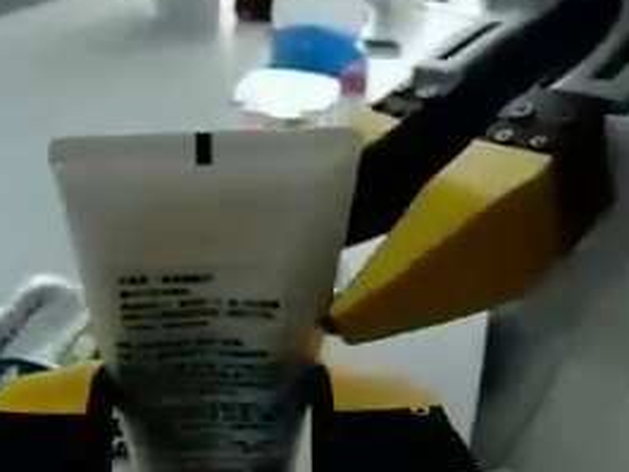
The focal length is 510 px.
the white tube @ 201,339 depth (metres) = 0.098
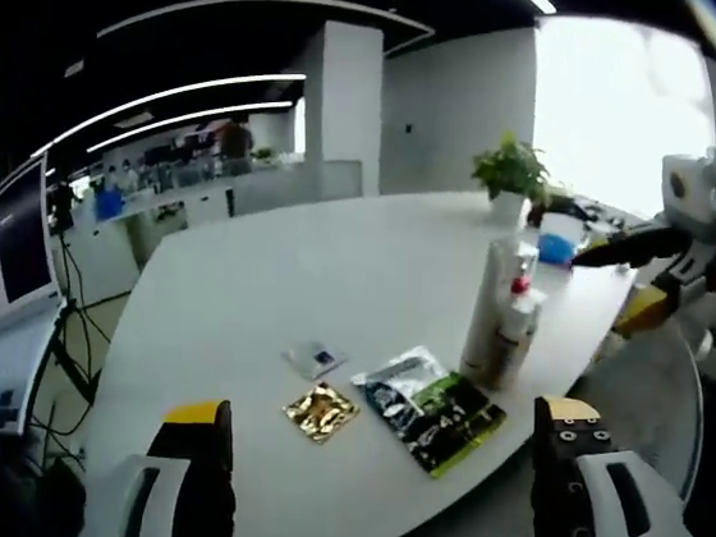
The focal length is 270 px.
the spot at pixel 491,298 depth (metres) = 0.238
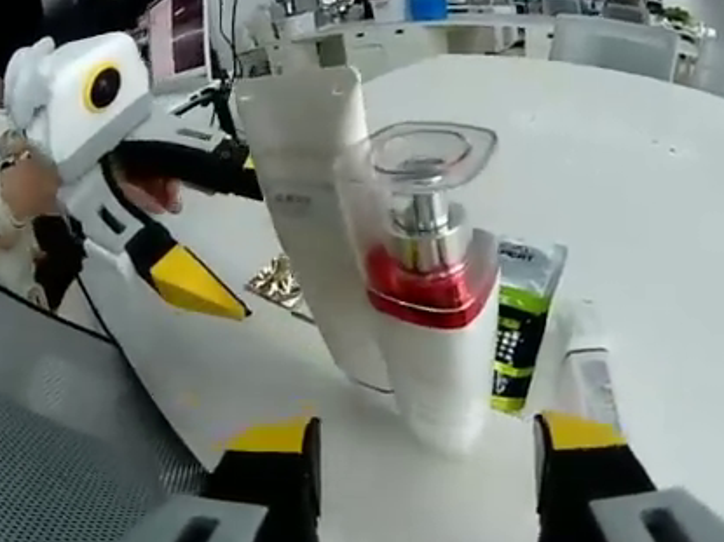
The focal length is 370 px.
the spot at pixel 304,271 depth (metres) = 0.151
